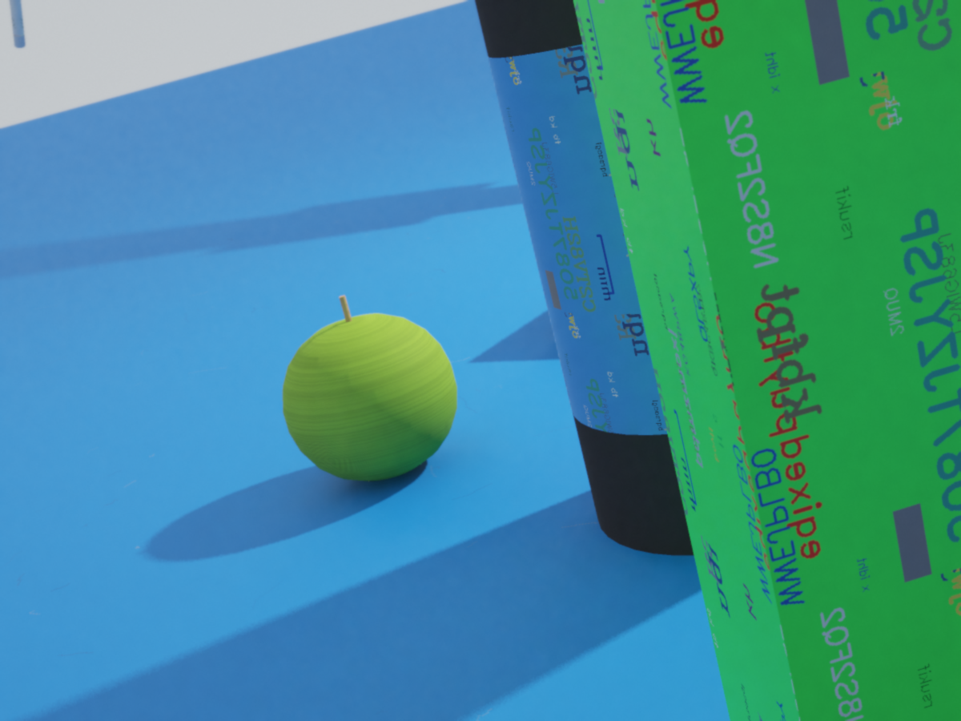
Input: From the point at (811, 405), how far is the point at (950, 712)?
(A) 3.3 centimetres
(B) 1.6 centimetres
(C) 0.8 centimetres
(D) 6.6 centimetres
Output: D
Input: From the point at (624, 215), how far is the point at (144, 204)?
(A) 389.8 centimetres
(B) 234.4 centimetres
(C) 140.9 centimetres
Output: C
Input: From the point at (715, 649), how far is the point at (916, 116)?
(A) 20.9 centimetres
(B) 12.8 centimetres
Output: B
Input: what depth is the point at (144, 204) at
(A) 160.8 centimetres
(B) 73.8 centimetres
(C) 763.9 centimetres
(D) 350.5 centimetres
Output: A
Input: Report the depth value at the point at (916, 116).
(A) 38.5 centimetres
(B) 66.2 centimetres
(C) 13.0 centimetres
(D) 22.4 centimetres
Output: D
Input: Which is at less depth: the point at (712, 650) or the point at (811, 405)?
(A) the point at (811, 405)
(B) the point at (712, 650)
Output: A
